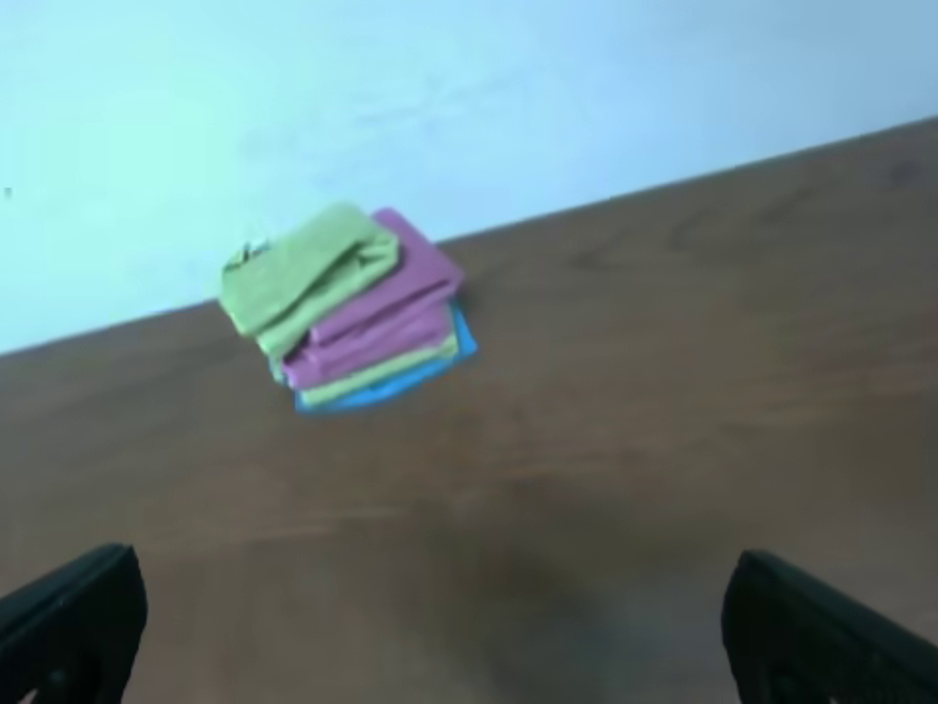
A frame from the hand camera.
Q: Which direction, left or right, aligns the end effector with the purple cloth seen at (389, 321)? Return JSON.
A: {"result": "left"}
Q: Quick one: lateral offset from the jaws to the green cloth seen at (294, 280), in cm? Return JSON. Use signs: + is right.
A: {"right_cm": -10.7}
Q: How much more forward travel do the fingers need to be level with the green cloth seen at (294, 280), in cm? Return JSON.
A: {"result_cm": 41.6}
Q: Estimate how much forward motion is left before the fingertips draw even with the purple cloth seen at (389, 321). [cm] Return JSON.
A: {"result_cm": 42.2}
